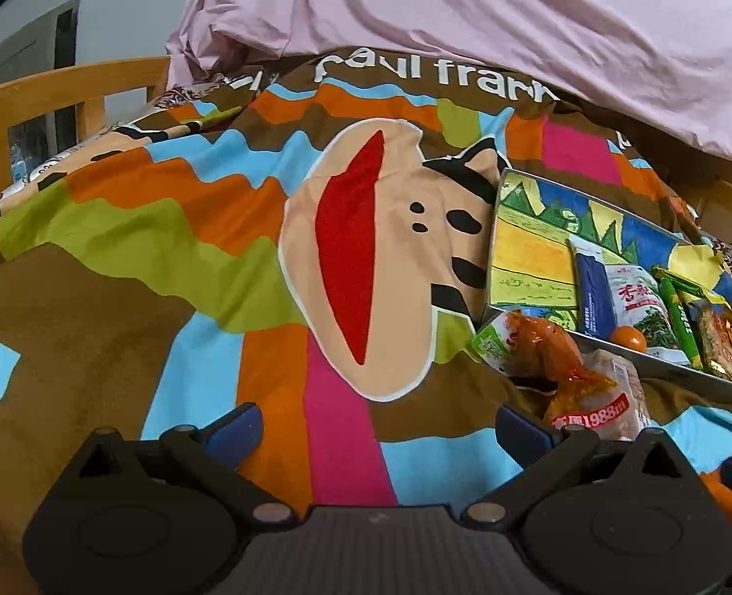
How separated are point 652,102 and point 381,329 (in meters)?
0.671

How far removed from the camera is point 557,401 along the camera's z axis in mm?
188

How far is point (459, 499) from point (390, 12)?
73.1cm

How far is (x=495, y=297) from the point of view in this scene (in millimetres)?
302

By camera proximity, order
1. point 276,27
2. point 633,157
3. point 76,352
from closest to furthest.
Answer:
point 76,352 → point 633,157 → point 276,27

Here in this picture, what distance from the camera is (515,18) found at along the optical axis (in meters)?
0.476

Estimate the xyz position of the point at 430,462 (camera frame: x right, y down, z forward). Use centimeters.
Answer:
(3.1, 8.0, 16.2)

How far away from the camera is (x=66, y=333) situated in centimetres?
13.2

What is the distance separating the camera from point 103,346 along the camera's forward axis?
14.1 cm

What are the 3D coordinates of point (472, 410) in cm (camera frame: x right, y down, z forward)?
(6.1, 6.5, 19.6)

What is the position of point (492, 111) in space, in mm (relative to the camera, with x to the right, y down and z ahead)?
(176, -267, 449)

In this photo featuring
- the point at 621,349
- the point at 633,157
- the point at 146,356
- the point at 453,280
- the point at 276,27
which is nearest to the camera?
the point at 146,356

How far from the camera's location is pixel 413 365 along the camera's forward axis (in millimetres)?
229

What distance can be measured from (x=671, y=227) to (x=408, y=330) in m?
0.480

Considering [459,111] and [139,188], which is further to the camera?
[459,111]

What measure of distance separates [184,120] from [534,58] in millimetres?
568

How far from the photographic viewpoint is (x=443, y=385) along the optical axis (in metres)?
0.215

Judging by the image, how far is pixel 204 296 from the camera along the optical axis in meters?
0.202

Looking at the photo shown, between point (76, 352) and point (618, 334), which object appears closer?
point (76, 352)

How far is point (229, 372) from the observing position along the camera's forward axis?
182 millimetres

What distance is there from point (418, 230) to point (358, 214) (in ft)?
0.180

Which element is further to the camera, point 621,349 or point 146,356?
point 621,349

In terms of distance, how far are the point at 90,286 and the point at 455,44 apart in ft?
2.058
